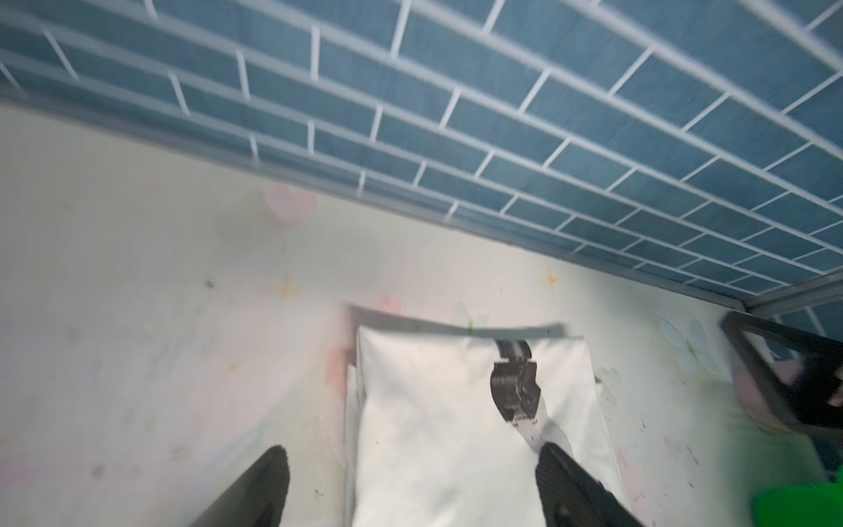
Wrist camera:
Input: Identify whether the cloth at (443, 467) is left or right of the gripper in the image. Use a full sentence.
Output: For alignment with the cloth at (443, 467), the direction of travel is right.
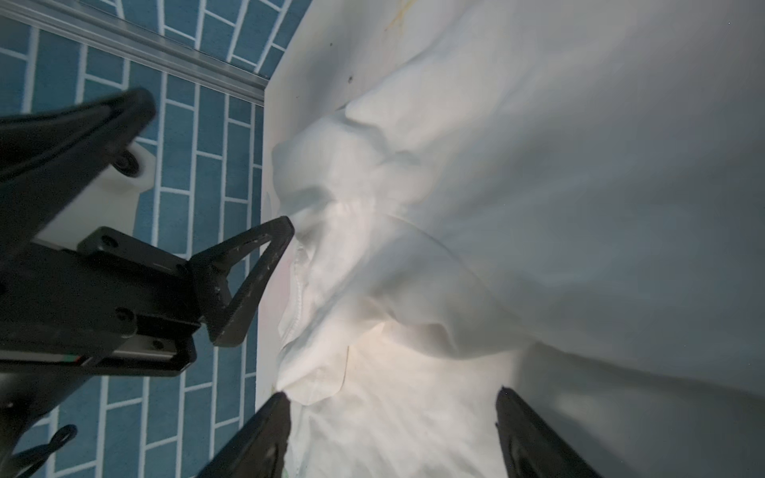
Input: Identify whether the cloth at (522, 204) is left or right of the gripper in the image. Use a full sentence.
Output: For alignment with the cloth at (522, 204), the direction of travel is right.
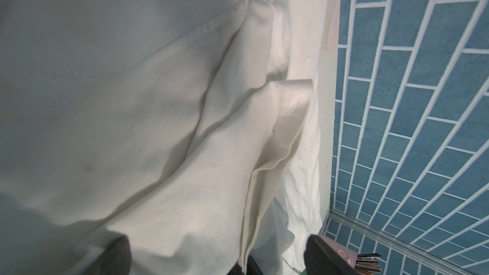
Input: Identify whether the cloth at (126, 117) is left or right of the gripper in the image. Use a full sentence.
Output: For alignment with the cloth at (126, 117), the direction of travel is left.
